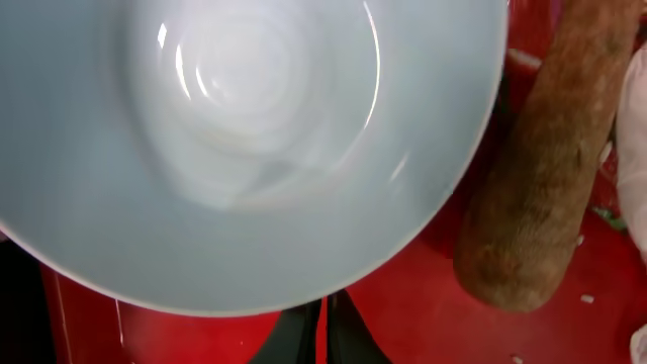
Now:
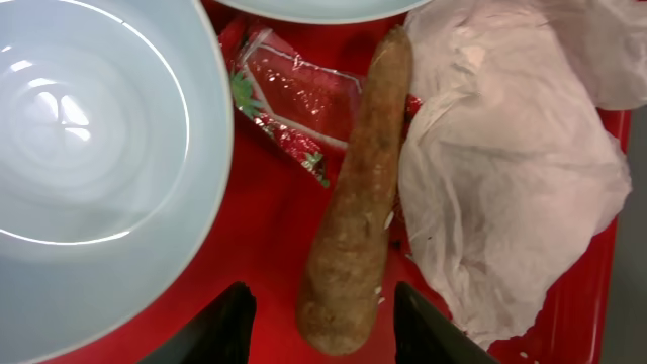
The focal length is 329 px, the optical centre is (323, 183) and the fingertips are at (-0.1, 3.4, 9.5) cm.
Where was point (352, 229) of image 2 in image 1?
[556, 159]
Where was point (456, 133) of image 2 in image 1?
out of view
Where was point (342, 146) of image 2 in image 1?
[530, 62]
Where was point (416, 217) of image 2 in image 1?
[637, 153]
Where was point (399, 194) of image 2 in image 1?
[617, 122]
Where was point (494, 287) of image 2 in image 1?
out of view
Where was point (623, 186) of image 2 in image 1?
out of view
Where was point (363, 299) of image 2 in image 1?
[561, 248]
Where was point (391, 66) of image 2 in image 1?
out of view
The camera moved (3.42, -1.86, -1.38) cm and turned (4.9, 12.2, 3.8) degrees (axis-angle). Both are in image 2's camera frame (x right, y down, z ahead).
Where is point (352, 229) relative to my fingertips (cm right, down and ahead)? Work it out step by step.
Same point in image 1: (556, 159)
Lens distortion: small
Without the rotation = (556, 159) rotated by (-4.9, -12.2, -3.8) degrees = (462, 177)
Shift in x = 462 - 352 = 110 px
Pixels from centre = 462 - 323 = 139 px
Depth = (focal length * move right - pixels from centre * move ahead) / shift = (329 * 3.42 - 139 * (-1.38)) / 110 = (1125.18 - (-191.82)) / 110 = 1317 / 110 = 12.0 cm
Right of the camera = (x - centre x) * depth / focal length = (352 - 323) * 12.0 / 329 = 1.1 cm
Down from the camera = (y - centre y) * depth / focal length = (229 - 183) * 12.0 / 329 = 1.7 cm
Offset = (right, down, depth) - fingertips = (1.1, 1.7, 12.0) - (-0.1, 3.4, 9.5) = (1.2, -1.7, 2.5) cm
If I closed now, would that point be between the fingertips? no
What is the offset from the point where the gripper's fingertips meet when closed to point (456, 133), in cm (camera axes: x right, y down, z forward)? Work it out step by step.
Same point in image 1: out of view, so can't triangulate
Estimated depth ≈ 12.4 cm
Right of the camera = (x - centre x) * depth / focal length = (456 - 323) * 12.4 / 329 = 5.0 cm
Down from the camera = (y - centre y) * depth / focal length = (133 - 183) * 12.4 / 329 = -1.9 cm
Offset = (right, down, depth) - fingertips = (5.0, -1.9, 12.4) - (-0.1, 3.4, 9.5) = (5.1, -5.3, 2.9) cm
If I closed now, would that point be between the fingertips? no
